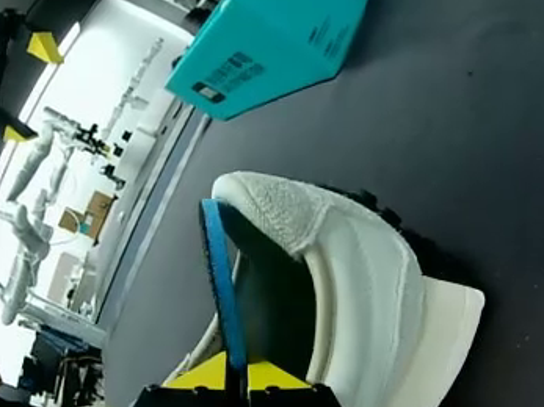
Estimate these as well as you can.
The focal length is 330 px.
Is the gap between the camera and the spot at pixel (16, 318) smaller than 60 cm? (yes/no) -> no
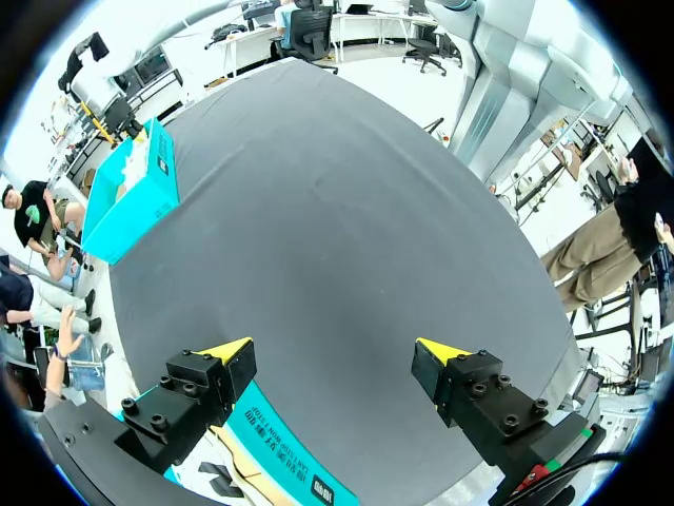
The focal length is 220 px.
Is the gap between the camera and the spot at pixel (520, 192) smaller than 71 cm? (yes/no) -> no
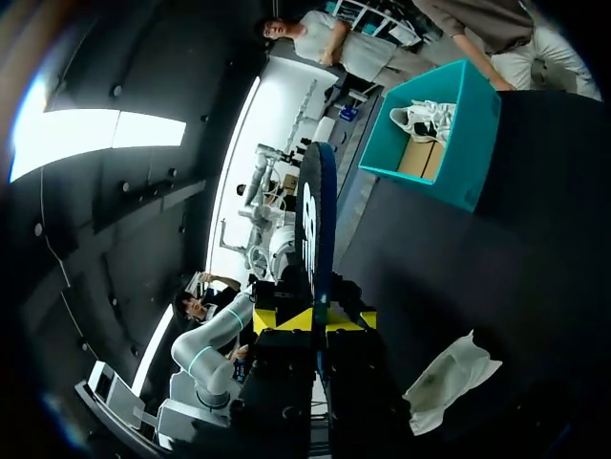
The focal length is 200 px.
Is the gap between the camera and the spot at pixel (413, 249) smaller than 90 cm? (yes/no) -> yes
